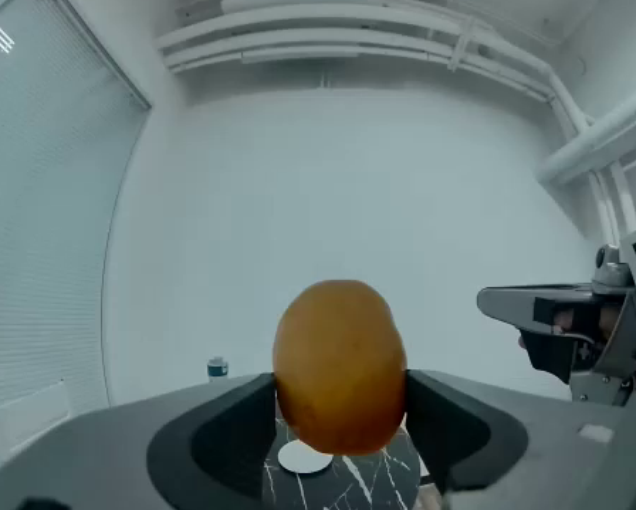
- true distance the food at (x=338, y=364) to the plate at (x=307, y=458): 0.676 m
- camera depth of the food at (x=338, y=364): 0.097 m
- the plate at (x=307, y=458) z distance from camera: 0.490 m
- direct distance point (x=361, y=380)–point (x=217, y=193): 1.386 m
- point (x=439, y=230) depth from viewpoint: 1.061 m
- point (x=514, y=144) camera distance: 1.117 m
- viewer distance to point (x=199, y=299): 1.116 m
